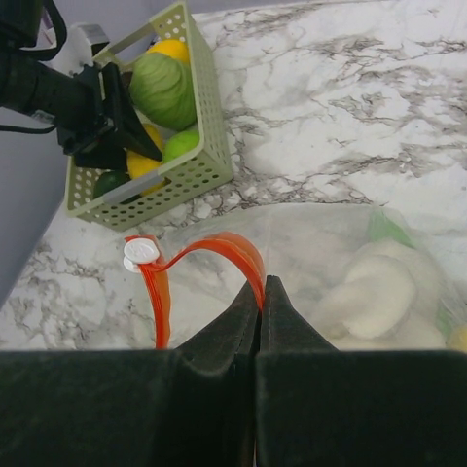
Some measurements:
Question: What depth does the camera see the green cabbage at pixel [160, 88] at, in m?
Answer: Relative to the camera, the green cabbage at pixel [160, 88] sits at a depth of 0.46 metres.

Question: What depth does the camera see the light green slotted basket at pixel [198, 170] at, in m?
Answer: Relative to the camera, the light green slotted basket at pixel [198, 170] sits at a depth of 0.45 metres.

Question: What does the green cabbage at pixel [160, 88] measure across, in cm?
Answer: Measured across, the green cabbage at pixel [160, 88] comes to 8 centimetres.

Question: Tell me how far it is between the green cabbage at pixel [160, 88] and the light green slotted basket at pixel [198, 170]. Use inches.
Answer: The light green slotted basket at pixel [198, 170] lies at a distance from the green cabbage at pixel [160, 88] of about 4 inches.

